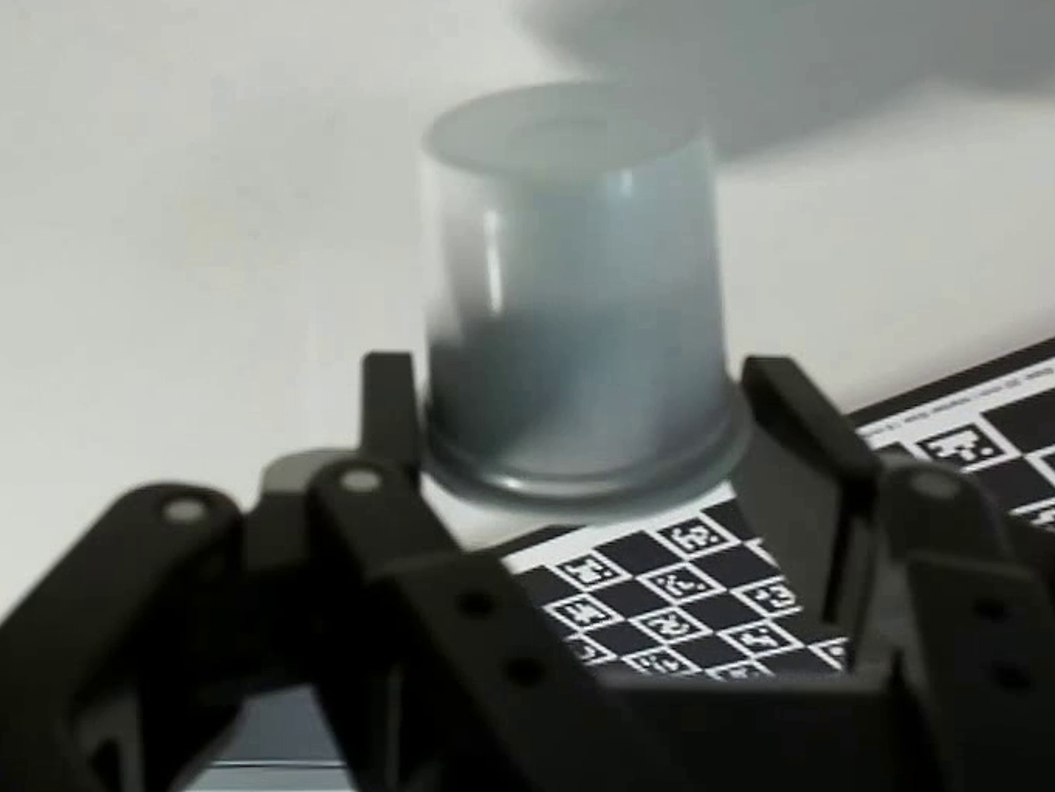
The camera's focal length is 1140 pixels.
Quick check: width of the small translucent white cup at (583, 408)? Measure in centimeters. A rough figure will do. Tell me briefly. The true width of the small translucent white cup at (583, 408) is 4 cm.
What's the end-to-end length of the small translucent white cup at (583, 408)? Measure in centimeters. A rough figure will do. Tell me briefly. The real-world length of the small translucent white cup at (583, 408) comes to approximately 6 cm.
